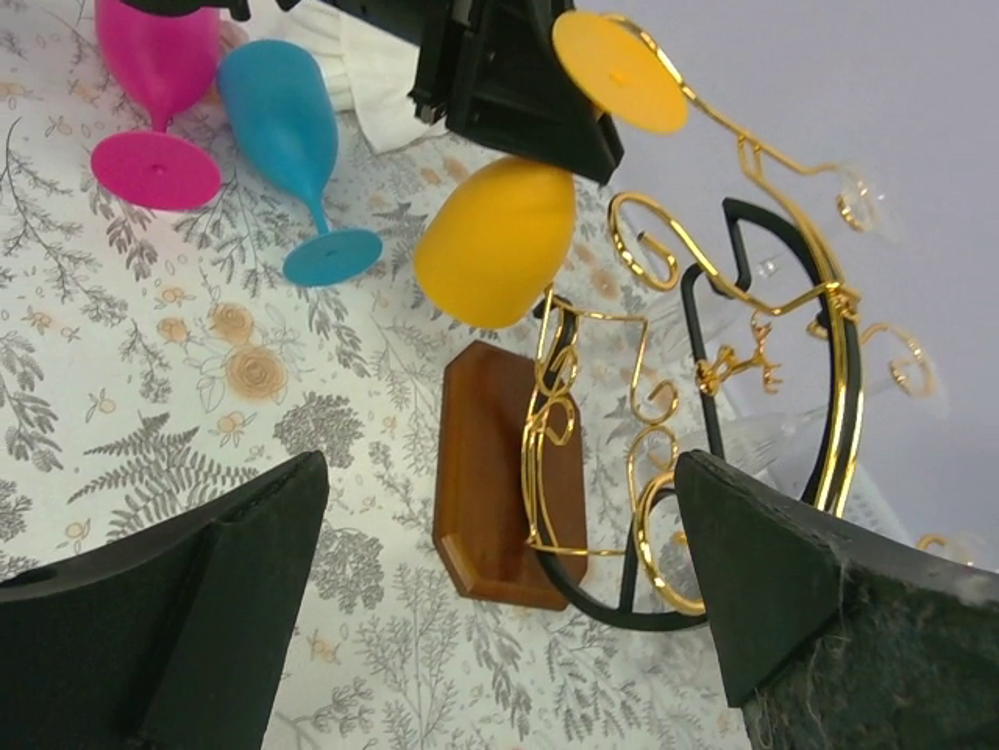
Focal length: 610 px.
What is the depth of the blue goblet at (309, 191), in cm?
43.9
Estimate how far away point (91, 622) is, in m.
0.07
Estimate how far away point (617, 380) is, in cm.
63.3
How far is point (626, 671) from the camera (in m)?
0.48
